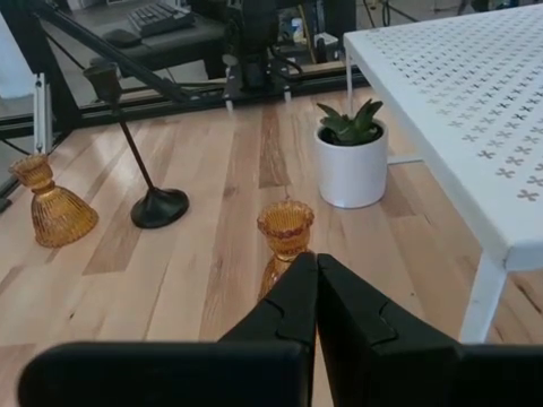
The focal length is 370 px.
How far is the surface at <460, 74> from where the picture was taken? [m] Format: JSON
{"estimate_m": 0.242}
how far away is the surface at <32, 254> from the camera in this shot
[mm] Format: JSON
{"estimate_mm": 403}
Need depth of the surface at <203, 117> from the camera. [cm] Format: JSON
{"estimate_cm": 65.5}
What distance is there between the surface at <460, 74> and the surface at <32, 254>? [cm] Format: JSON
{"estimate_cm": 44.2}
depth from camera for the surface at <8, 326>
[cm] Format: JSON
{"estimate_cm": 32.5}
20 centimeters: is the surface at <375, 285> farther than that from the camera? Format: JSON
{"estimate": true}
